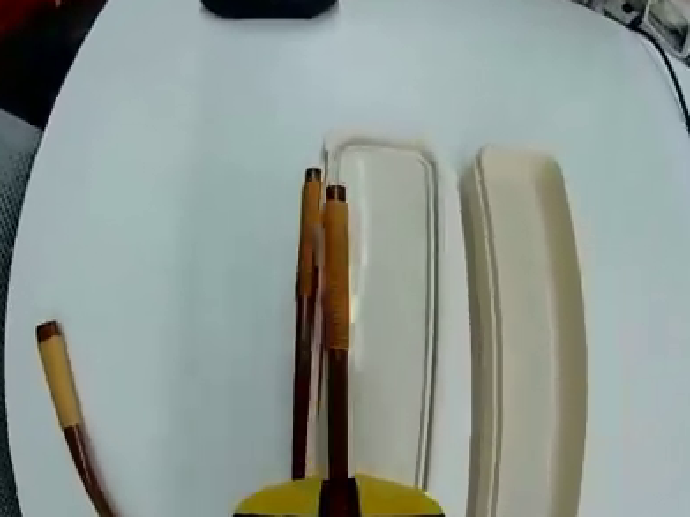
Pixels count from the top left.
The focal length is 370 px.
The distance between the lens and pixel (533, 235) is 169 millimeters.
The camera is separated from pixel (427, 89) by 209 millimeters.
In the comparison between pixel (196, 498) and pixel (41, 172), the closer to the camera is pixel (196, 498).
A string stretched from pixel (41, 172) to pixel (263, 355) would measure 188 millimeters.
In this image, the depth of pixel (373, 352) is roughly 161 millimeters.
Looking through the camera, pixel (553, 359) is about 150 millimeters away.
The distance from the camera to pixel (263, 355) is 157 millimeters.
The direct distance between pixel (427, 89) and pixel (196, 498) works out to 255 millimeters.
